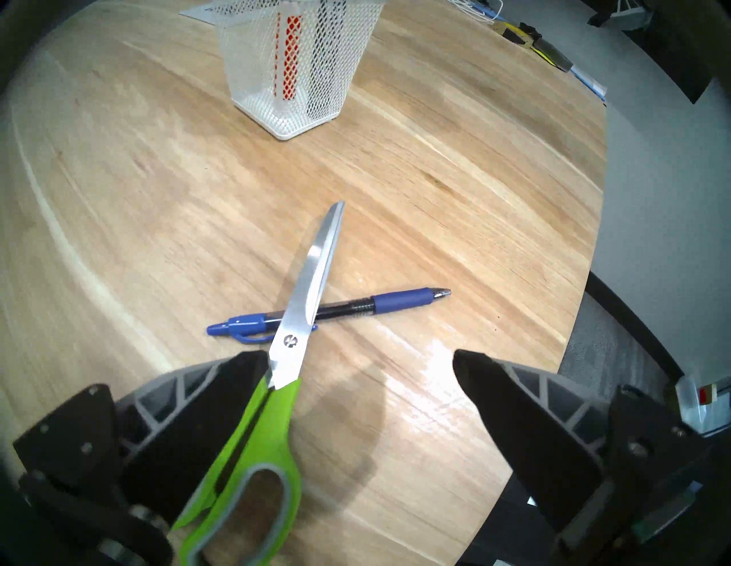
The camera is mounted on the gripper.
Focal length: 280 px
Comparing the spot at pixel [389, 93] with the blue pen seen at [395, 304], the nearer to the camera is the blue pen seen at [395, 304].
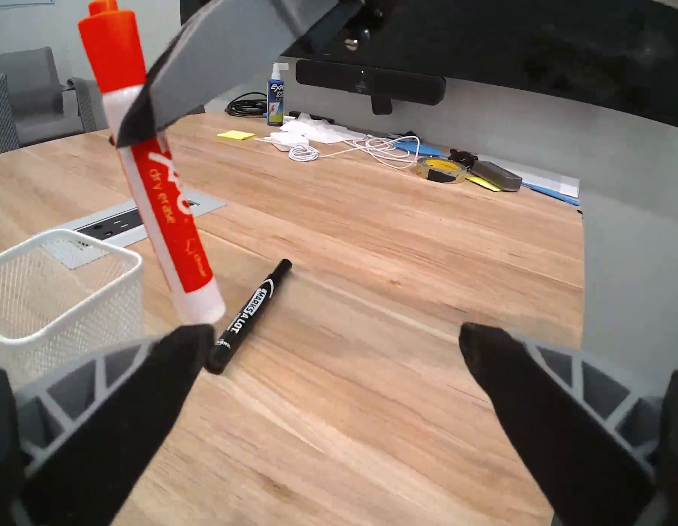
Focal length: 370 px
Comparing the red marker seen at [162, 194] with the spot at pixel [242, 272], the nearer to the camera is the red marker seen at [162, 194].
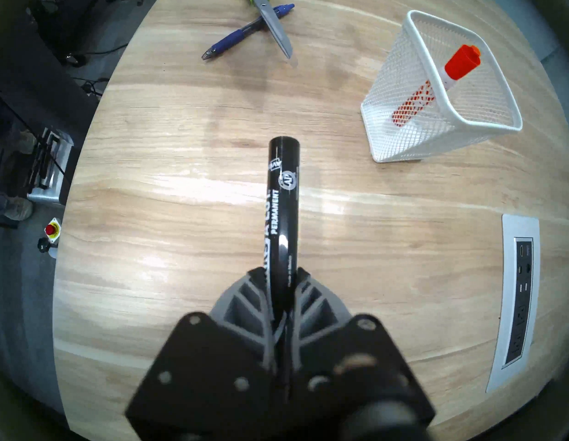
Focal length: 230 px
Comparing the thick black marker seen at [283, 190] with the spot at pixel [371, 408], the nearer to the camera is the spot at pixel [371, 408].
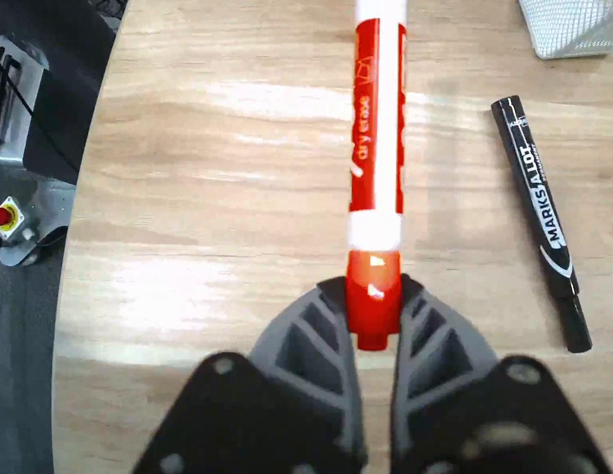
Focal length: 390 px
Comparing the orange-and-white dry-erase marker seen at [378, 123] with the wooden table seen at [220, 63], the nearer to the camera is the orange-and-white dry-erase marker.
